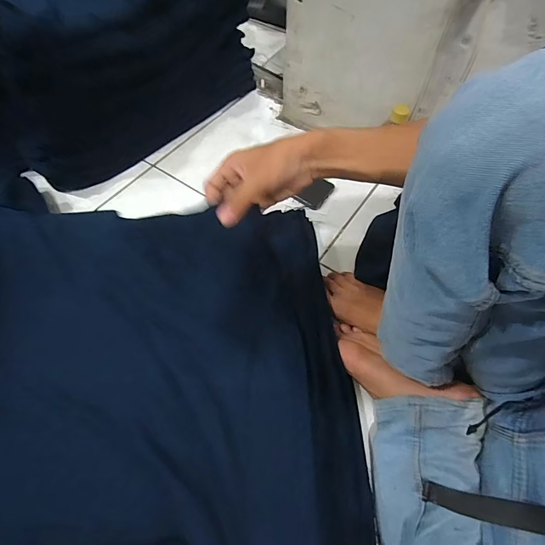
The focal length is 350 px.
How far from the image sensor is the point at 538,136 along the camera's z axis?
16.3 cm

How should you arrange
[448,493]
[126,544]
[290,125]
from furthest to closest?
[290,125] → [448,493] → [126,544]

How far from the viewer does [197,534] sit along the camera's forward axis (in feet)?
1.187

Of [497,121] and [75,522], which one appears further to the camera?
[75,522]

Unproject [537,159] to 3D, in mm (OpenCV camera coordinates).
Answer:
(121, -52, 162)

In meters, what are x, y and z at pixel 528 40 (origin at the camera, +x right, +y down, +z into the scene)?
(0.370, -0.335, 0.511)

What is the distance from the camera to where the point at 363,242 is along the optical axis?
2.121ft

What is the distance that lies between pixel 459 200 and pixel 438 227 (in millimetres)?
21

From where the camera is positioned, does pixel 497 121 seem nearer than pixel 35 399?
Yes

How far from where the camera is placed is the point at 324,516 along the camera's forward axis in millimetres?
369

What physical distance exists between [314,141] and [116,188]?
471 mm

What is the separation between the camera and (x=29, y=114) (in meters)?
0.563

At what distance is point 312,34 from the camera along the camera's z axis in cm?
64.5

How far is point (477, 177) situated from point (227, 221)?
0.265m

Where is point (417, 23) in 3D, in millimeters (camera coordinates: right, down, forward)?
(223, -383, 545)

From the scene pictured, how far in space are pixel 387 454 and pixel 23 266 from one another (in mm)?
560

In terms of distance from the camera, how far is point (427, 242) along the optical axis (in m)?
0.224

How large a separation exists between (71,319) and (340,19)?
0.646 meters

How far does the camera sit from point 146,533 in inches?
14.27

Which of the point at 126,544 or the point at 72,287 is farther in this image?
the point at 72,287

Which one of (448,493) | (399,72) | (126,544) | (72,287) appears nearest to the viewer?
(126,544)

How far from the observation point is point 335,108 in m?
0.734

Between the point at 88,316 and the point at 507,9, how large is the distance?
2.415 ft
